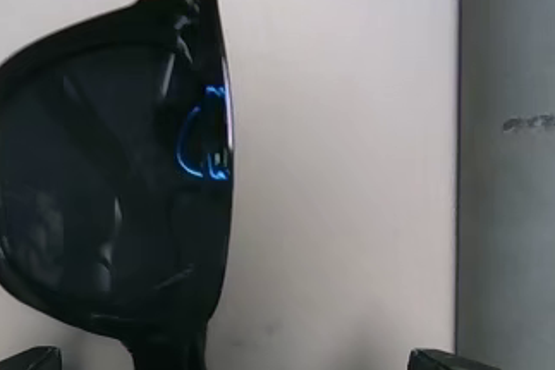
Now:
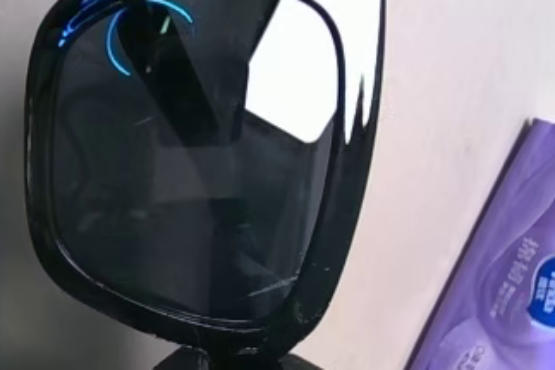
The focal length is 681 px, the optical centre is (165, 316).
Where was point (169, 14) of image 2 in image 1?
moved
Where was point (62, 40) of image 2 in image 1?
moved
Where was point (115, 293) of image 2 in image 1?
moved
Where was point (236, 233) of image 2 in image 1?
moved
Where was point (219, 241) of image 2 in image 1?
moved
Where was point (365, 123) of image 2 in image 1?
moved
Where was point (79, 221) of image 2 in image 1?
moved
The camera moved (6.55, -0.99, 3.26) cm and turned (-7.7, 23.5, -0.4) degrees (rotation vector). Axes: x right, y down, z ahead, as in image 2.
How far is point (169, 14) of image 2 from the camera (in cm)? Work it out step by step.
Same point in image 1: it moved, so can't triangulate
Depth ≈ 9.9 cm
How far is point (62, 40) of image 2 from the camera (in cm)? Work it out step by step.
Same point in image 1: it moved, so can't triangulate
Depth ≈ 10.0 cm
